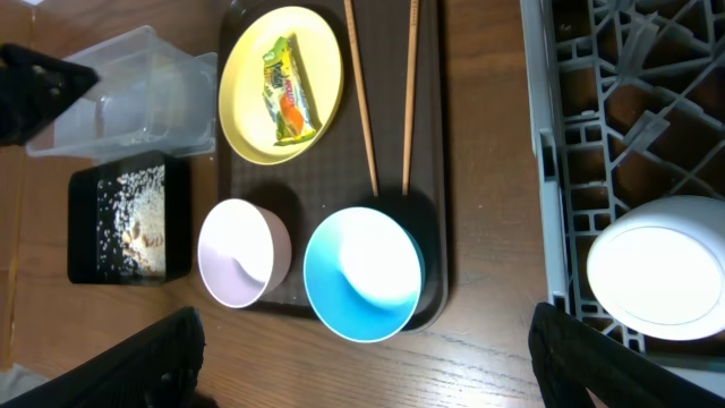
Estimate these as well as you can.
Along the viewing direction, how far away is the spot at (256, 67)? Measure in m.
0.462
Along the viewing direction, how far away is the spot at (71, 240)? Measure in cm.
60.9
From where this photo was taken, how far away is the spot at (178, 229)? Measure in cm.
49.9
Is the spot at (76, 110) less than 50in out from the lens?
yes
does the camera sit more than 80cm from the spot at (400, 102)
no
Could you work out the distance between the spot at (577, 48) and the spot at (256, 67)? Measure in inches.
13.8
